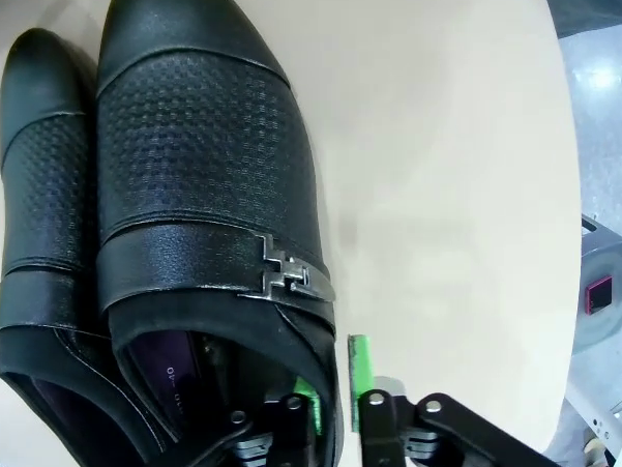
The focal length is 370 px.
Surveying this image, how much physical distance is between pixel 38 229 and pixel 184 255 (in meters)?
0.08

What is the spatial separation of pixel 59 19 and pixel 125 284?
191 millimetres

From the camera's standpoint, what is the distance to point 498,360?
20.7 centimetres

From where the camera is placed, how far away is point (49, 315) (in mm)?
111

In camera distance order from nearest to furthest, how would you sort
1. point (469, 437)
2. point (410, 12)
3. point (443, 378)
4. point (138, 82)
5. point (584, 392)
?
point (469, 437) → point (138, 82) → point (410, 12) → point (443, 378) → point (584, 392)

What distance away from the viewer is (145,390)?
0.12 metres

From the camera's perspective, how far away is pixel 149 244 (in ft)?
0.35

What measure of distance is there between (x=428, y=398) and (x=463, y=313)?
0.12 metres

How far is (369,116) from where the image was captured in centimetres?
17.9

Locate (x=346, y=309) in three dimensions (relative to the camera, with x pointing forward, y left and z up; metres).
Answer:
(0.202, -0.019, -0.041)

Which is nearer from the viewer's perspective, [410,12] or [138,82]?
[138,82]

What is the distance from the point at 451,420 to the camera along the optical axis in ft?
0.28

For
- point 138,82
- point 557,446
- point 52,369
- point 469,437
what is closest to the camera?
point 469,437

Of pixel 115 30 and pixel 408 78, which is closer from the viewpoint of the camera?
pixel 115 30

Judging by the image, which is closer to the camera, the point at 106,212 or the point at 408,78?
the point at 106,212

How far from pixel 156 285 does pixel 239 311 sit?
2.6 cm

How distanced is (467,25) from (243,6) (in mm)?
117

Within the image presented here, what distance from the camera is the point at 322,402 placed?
110 mm

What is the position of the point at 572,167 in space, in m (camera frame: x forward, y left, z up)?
(0.179, -0.153, 0.040)

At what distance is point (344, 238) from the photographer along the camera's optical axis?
0.19 meters

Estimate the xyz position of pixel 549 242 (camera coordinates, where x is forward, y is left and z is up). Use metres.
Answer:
(0.190, -0.140, -0.005)

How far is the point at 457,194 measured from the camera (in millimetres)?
186

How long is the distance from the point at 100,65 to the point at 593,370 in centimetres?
175.1
